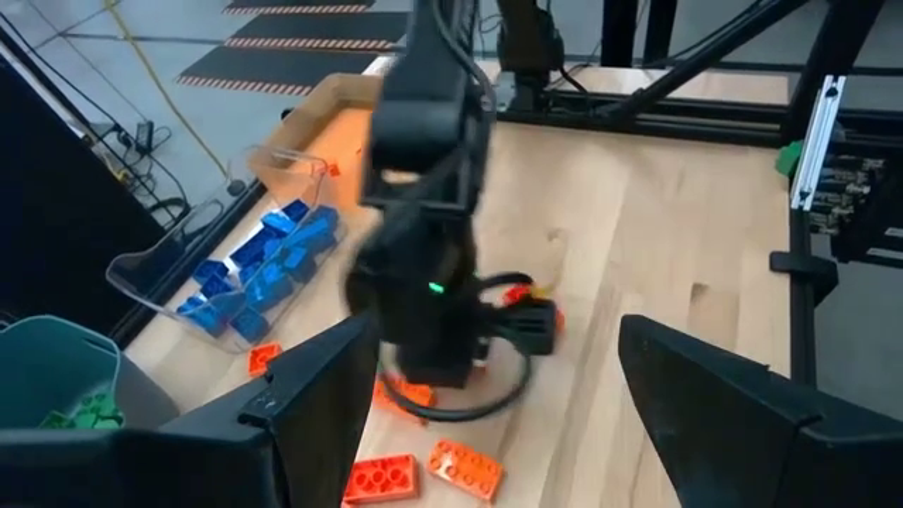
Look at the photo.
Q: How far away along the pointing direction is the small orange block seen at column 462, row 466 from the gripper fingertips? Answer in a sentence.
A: Only counting the approach direction, the small orange block seen at column 462, row 466 is forward of the fingertip plane by 23.2 centimeters.
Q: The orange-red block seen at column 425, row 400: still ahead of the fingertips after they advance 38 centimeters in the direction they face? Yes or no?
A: No.
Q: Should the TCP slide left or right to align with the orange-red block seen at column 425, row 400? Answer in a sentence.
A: To reach the orange-red block seen at column 425, row 400, the hand has to go left.
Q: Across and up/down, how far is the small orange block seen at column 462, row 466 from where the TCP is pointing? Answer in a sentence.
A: The end effector points straight at the small orange block seen at column 462, row 466 after shifting 0.5 centimeters left and 26.6 centimeters down.
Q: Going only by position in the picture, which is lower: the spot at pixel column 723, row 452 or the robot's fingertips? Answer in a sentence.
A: The spot at pixel column 723, row 452 is lower in the picture.
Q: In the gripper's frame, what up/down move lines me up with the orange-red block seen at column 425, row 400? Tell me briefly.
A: Move the gripper 23.6 centimeters down.
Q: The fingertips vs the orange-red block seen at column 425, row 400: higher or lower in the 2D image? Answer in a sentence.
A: In the 2D image, the fingertips appear higher than the orange-red block seen at column 425, row 400.
